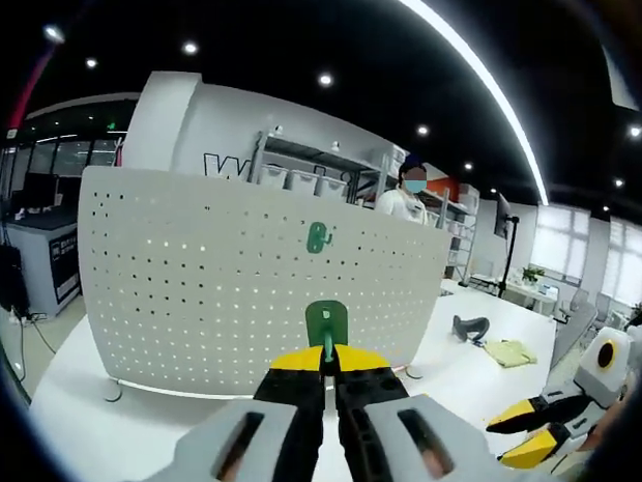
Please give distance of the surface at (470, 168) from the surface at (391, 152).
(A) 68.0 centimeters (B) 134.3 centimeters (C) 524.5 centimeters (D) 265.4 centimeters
(D) 265.4 centimeters
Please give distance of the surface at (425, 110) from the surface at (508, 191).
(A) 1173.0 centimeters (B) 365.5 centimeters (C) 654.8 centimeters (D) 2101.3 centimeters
(B) 365.5 centimeters
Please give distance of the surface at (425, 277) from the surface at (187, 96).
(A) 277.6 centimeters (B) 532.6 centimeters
(A) 277.6 centimeters
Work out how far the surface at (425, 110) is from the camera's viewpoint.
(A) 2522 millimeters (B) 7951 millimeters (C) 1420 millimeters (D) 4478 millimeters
(A) 2522 millimeters
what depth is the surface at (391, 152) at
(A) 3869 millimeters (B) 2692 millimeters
(B) 2692 millimeters
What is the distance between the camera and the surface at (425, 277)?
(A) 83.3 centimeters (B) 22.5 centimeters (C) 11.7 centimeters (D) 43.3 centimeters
(D) 43.3 centimeters
